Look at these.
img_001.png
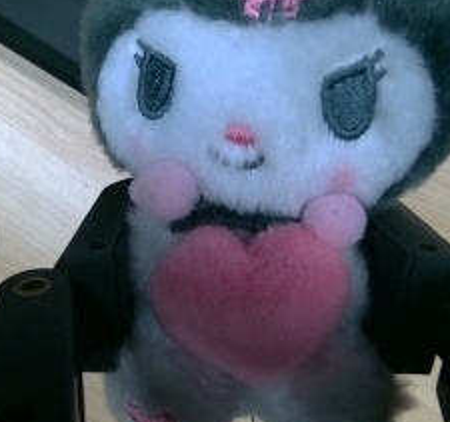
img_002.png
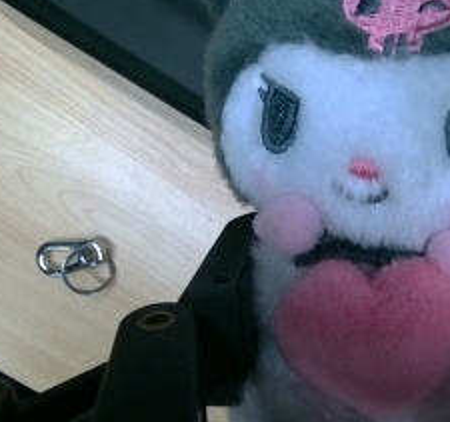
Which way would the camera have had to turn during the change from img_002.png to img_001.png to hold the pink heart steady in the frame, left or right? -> left
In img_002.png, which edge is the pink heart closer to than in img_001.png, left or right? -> right
